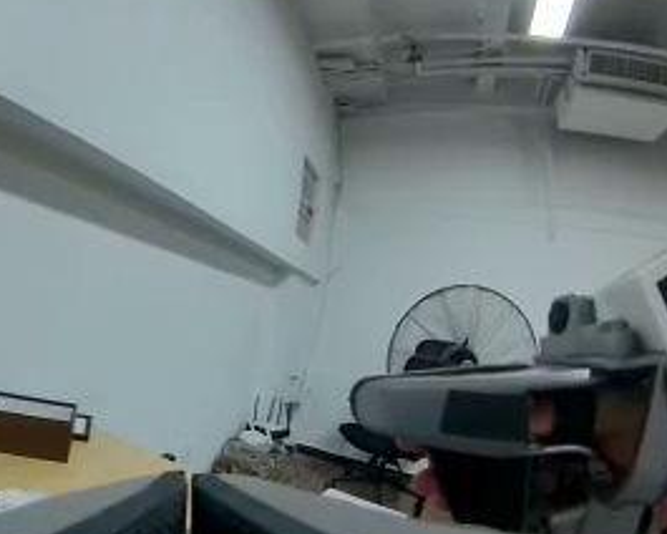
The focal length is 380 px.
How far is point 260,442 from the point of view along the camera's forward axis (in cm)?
215.1

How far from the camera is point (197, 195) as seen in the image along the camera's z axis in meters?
1.32

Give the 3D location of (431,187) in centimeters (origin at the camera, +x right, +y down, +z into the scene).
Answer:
(85.3, -67.2, 341.1)

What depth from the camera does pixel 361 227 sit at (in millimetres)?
3417

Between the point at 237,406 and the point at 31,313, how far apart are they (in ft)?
5.50

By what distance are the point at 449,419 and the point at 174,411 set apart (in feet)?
5.60

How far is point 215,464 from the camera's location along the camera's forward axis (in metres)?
2.04

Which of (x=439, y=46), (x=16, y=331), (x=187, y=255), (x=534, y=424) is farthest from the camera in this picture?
(x=439, y=46)

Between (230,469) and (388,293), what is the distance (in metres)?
1.87

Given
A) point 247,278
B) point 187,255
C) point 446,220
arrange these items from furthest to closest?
point 446,220 → point 247,278 → point 187,255

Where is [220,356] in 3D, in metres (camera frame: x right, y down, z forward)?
(-0.595, 0.491, 1.969)

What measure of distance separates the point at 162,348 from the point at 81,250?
2.011 ft

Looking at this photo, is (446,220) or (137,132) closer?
(137,132)

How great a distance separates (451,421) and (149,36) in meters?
1.28

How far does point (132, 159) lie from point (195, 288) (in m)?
0.81

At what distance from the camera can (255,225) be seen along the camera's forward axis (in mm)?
1870

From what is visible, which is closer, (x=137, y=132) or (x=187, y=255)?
(x=137, y=132)

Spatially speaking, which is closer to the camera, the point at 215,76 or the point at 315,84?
the point at 215,76

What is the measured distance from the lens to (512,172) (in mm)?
3336

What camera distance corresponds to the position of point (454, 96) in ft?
11.42

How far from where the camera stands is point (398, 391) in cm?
16.1

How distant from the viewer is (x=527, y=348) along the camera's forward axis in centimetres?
200.6

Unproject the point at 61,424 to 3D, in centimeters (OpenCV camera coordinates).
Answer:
(-54.3, 33.9, 61.0)
